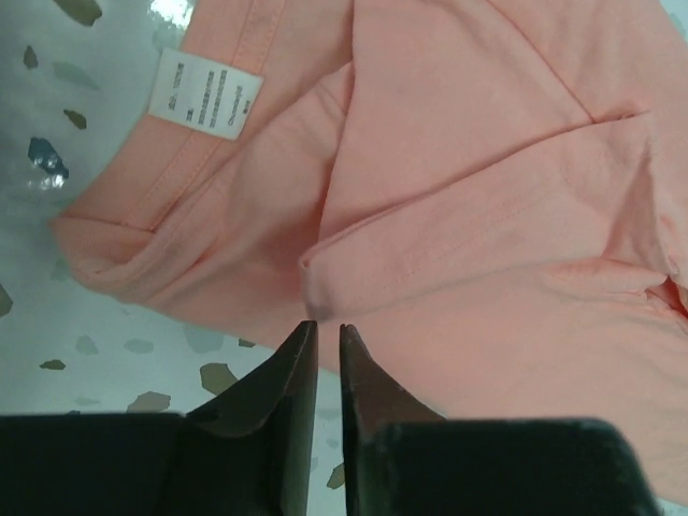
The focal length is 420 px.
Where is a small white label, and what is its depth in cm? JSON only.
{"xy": [206, 96], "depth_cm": 15.7}
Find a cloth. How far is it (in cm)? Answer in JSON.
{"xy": [449, 180], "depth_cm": 18.7}
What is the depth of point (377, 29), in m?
0.167
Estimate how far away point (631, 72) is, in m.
0.193
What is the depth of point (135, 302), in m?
0.165
